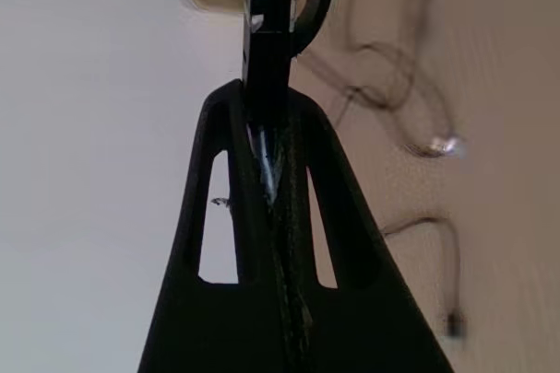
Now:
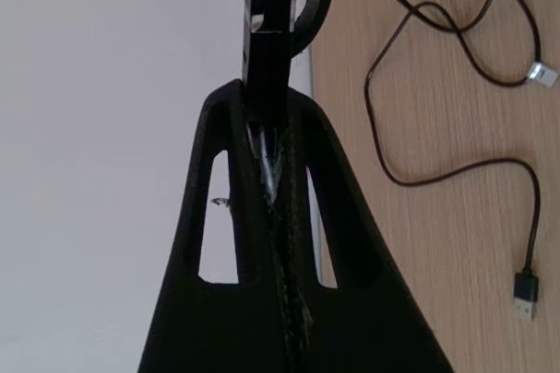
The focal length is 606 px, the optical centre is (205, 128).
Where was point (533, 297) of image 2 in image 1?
[462, 335]
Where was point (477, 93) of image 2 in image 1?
[406, 164]
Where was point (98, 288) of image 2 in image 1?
[102, 352]
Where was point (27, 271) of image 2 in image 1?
[42, 343]
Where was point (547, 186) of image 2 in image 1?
[463, 240]
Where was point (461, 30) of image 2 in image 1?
[393, 108]
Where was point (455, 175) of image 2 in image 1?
[397, 233]
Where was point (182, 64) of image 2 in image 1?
[162, 152]
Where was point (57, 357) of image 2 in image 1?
out of view
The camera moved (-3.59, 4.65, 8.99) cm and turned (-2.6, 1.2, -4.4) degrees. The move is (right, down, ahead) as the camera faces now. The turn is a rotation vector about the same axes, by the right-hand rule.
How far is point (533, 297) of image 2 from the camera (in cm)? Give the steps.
Same point in image 1: (462, 335)
Lens distortion: small
Corrected for the turn = (462, 335) rotated by (2.6, -1.2, 4.4) degrees = (428, 321)
Disparity in x = 428 − 533 = -105 px
Pixels from centre = 428 − 205 = 223 px
Depth = (focal length × move right − pixels from centre × move ahead) ÷ disparity = (606 × (-3.59) − 223 × 8.99) ÷ (-105) = (-2175.54 − 2004.77) ÷ (-105) = -4180.31 ÷ (-105) = 39.8 cm
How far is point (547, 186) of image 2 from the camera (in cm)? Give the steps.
Same point in image 1: (463, 240)
Lens distortion: small
Corrected for the turn = (463, 240) rotated by (2.6, -1.2, 4.4) degrees = (438, 230)
Disparity in x = 438 − 547 = -109 px
Pixels from centre = 438 − 205 = 233 px
Depth = (focal length × move right − pixels from centre × move ahead) ÷ disparity = (606 × (-3.59) − 233 × 8.99) ÷ (-109) = (-2175.54 − 2094.67) ÷ (-109) = -4270.21 ÷ (-109) = 39.2 cm
